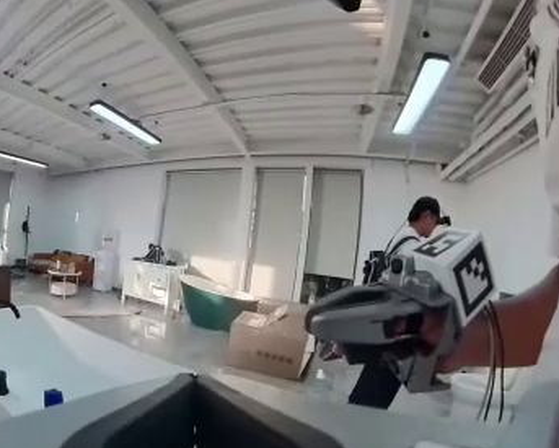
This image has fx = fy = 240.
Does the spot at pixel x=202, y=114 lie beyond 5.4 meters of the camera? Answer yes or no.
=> No
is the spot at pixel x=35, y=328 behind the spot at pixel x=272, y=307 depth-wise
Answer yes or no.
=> No
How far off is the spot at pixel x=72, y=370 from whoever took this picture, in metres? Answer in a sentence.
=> Seen from the camera, the spot at pixel x=72, y=370 lies at a depth of 0.99 meters.
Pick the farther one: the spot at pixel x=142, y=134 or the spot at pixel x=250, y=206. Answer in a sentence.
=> Given the spot at pixel x=142, y=134 and the spot at pixel x=250, y=206, the farther one from the lens is the spot at pixel x=250, y=206.
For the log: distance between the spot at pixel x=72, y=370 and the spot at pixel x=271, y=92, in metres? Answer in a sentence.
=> The straight-line distance between the spot at pixel x=72, y=370 and the spot at pixel x=271, y=92 is 3.19 meters.
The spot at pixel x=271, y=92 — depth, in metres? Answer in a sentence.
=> Along the camera's viewing axis, the spot at pixel x=271, y=92 is 2.71 meters out.
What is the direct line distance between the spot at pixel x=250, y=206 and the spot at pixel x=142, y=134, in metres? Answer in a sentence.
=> The real-world distance between the spot at pixel x=250, y=206 and the spot at pixel x=142, y=134 is approximately 2.02 meters.
